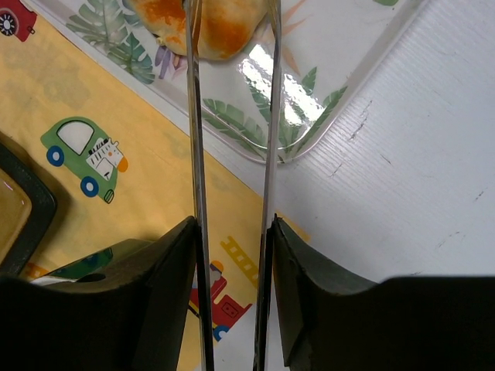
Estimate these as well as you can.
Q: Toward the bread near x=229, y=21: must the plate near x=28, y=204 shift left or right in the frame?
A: right
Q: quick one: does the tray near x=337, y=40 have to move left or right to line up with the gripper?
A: left
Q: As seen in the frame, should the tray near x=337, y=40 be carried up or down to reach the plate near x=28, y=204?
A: down
